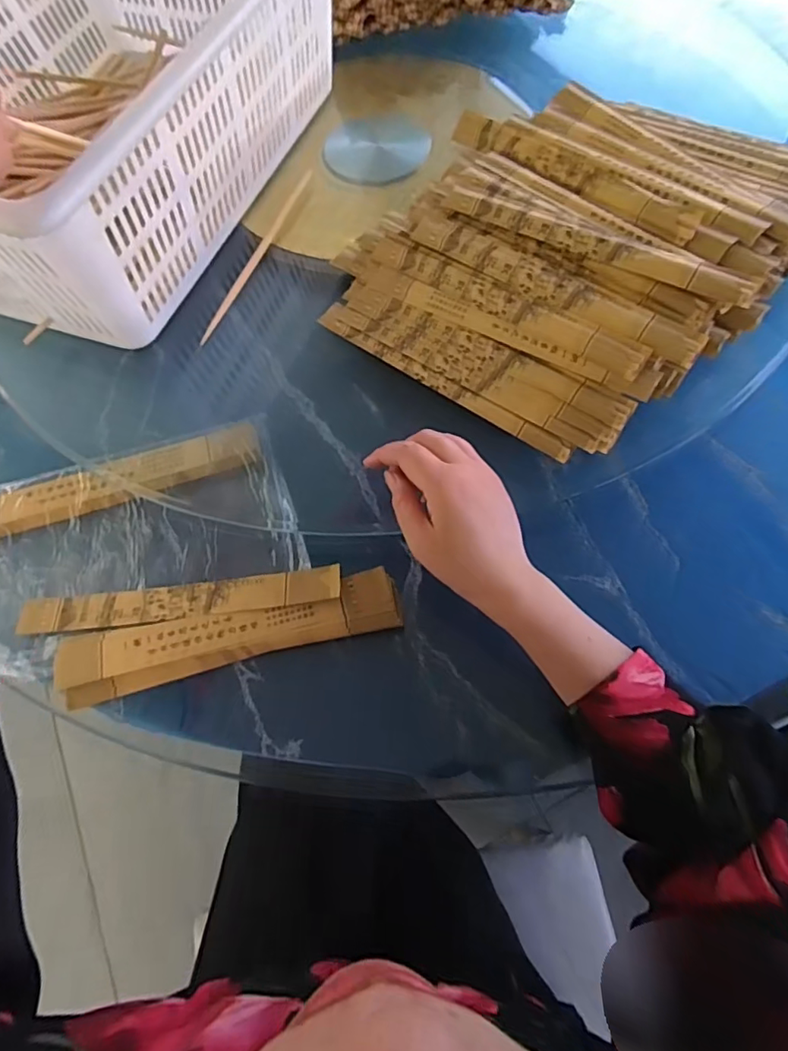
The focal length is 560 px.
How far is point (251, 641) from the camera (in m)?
0.426
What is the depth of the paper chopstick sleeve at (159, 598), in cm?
44.6
